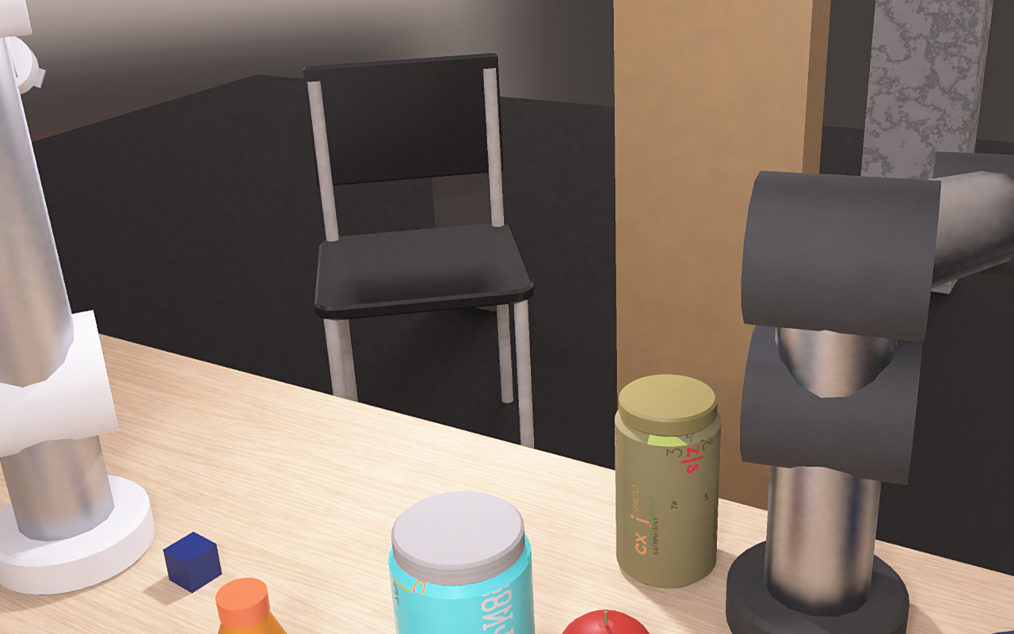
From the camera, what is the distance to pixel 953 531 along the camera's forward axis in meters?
2.19

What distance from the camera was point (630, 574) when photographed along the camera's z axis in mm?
859

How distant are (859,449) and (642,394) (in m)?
0.18

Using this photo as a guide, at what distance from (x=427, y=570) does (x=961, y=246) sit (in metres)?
0.40

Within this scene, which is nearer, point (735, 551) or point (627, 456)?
point (627, 456)

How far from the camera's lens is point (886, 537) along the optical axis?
2.18m

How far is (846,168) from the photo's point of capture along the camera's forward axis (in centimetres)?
436.5

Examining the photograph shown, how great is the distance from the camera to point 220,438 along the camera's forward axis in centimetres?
109.7

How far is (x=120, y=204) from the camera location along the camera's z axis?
4.40 metres

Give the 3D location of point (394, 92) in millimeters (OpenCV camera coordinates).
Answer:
(-245, -488, 2427)

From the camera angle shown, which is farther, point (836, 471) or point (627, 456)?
point (627, 456)

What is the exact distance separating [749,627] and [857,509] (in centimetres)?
11.5

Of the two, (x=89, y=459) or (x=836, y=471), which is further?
(x=89, y=459)

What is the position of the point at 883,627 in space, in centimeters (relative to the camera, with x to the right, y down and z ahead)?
(25.3, 20.8, 75.0)

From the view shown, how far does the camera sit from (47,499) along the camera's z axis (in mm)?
875

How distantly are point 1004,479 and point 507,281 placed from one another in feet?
3.69

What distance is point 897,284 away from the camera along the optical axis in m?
0.62
